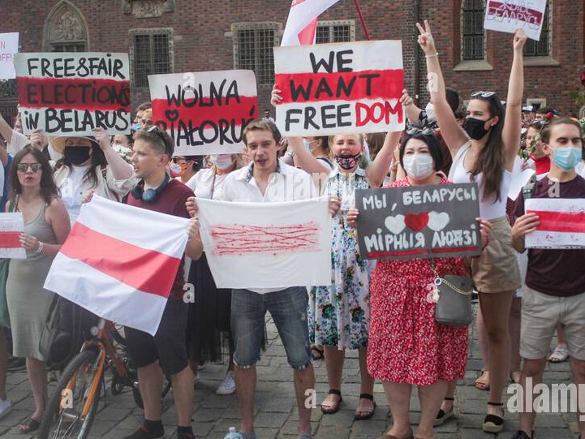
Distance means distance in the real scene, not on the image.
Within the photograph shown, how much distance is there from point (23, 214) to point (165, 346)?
1538 mm

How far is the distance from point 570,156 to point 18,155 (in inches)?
150

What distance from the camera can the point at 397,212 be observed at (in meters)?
4.85

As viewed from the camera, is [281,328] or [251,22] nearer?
[281,328]

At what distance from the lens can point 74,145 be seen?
20.4ft

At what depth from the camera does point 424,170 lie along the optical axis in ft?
16.3

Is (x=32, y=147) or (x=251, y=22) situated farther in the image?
(x=251, y=22)

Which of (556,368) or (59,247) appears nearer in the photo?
(59,247)

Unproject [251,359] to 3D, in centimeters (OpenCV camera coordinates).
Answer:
(-26, 91, 512)

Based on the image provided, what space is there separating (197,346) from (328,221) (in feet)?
6.19

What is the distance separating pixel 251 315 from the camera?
5128 millimetres

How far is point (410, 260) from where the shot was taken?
500 centimetres

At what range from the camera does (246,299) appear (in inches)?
202

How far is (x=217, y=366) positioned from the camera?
23.9 ft

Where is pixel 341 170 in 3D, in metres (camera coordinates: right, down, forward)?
(0.36, -0.36, 5.74)

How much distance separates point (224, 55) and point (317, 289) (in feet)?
71.0

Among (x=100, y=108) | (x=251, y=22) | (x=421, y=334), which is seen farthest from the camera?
(x=251, y=22)

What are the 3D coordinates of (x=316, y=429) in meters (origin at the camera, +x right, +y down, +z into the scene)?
(0.18, 1.50, 5.59)

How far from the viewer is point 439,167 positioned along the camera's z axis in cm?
531

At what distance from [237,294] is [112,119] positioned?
6.55ft

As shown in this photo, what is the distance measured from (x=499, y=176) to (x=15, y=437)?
3.84m

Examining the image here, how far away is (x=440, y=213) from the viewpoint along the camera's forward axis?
4808mm

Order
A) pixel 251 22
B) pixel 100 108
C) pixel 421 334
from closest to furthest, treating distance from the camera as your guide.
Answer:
pixel 421 334
pixel 100 108
pixel 251 22
